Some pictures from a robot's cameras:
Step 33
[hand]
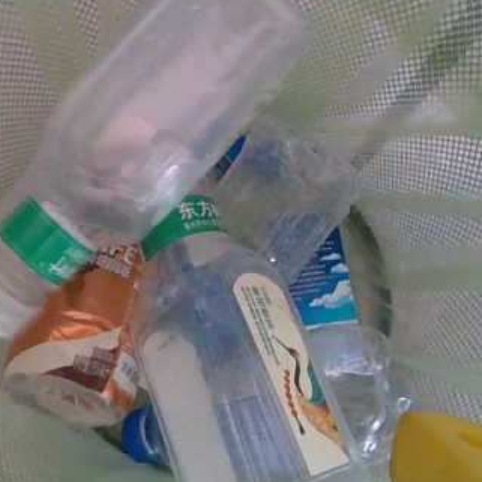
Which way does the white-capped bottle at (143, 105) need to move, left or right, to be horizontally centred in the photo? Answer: Right.
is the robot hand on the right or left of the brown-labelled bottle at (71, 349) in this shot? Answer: Right.
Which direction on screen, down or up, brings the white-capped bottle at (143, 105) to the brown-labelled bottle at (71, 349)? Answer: Down.
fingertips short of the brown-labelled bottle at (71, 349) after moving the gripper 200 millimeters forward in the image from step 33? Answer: No.
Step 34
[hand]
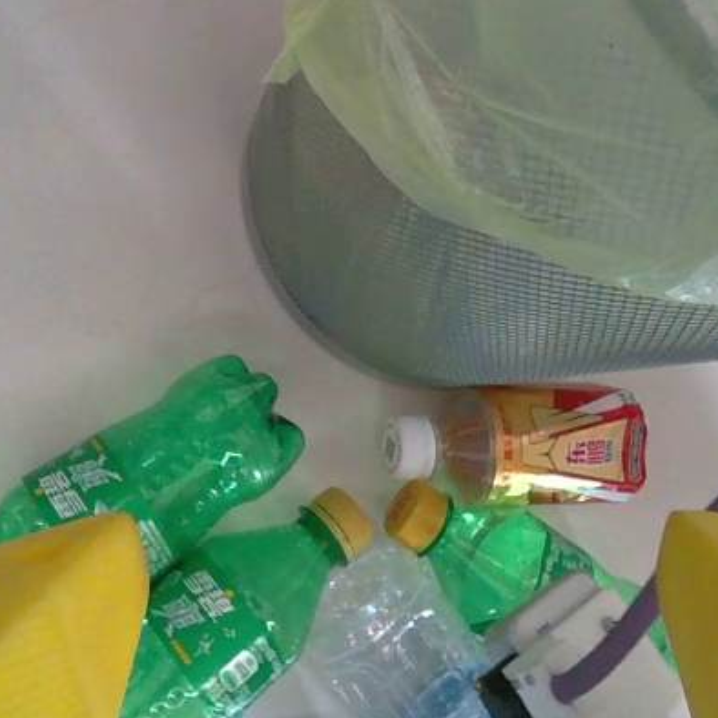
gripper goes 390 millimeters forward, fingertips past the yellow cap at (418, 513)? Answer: Yes.
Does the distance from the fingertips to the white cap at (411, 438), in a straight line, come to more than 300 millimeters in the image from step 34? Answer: No.
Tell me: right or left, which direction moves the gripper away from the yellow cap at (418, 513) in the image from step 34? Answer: Left.
